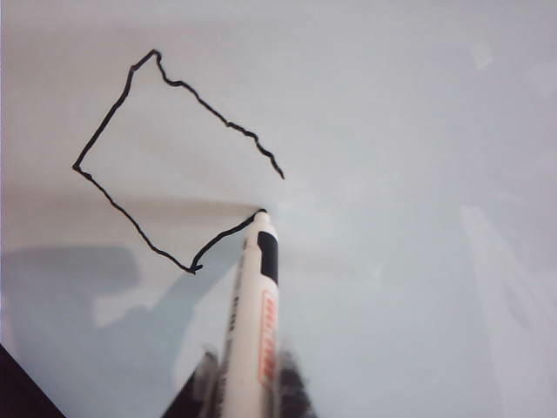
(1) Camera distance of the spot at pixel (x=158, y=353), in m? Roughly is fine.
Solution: 0.24 meters
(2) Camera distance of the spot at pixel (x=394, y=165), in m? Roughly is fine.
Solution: 0.16 meters
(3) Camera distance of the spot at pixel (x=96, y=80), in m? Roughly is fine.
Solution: 0.19 meters
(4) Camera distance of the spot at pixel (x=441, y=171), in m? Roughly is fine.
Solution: 0.15 meters
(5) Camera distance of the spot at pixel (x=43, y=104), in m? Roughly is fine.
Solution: 0.21 meters
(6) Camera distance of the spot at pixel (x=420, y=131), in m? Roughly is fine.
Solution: 0.15 meters
